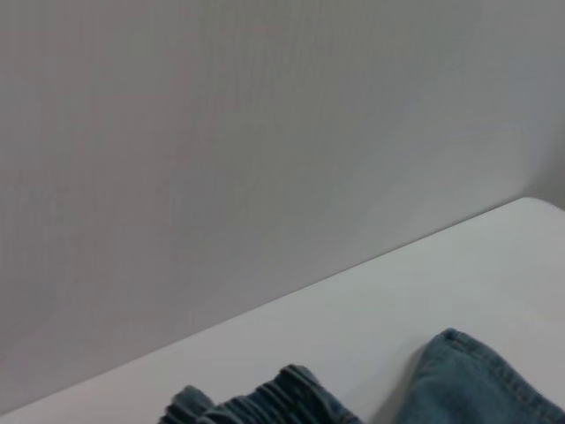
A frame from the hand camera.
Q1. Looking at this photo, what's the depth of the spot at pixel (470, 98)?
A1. 471 millimetres

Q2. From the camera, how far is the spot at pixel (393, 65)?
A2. 377 millimetres

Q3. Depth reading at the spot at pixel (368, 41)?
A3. 347 millimetres

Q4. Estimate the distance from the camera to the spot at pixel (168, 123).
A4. 281 millimetres

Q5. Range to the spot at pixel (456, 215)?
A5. 591 millimetres

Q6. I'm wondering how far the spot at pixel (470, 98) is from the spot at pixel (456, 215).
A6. 159 millimetres

